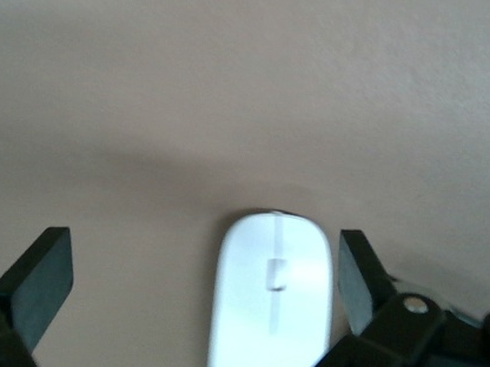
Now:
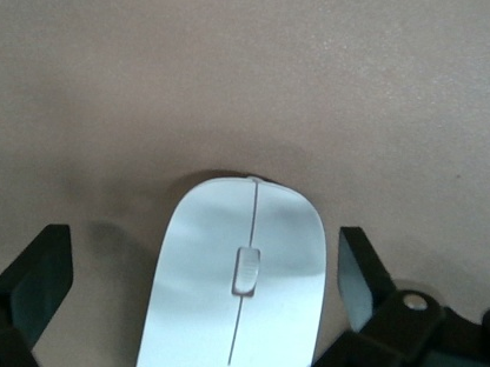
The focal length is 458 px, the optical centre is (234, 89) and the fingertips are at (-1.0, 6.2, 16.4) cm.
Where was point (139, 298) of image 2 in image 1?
[199, 304]
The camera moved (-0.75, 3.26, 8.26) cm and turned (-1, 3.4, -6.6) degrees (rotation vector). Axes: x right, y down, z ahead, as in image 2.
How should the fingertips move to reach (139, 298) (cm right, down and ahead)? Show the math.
Match in image 1: (199, 304)
Lens distortion: small
With the camera's turn undone = (199, 304) rotated by (1, -3.4, 6.6) degrees = (148, 289)
Disparity in x = 148 − 139 = 9 px, too small to triangulate
Depth ≈ 15.8 cm
Right of the camera = (x − centre x) × depth ÷ focal length = (139 − 234) × 15.8 ÷ 458 = -3.3 cm
Down from the camera = (y − centre y) × depth ÷ focal length = (298 − 89) × 15.8 ÷ 458 = 7.2 cm
Offset = (right, down, depth) − fingertips = (-3.3, 7.2, 15.8) − (-1.0, 6.2, 16.4) = (-2.3, 1.0, -0.6) cm
Between the fingers? maybe
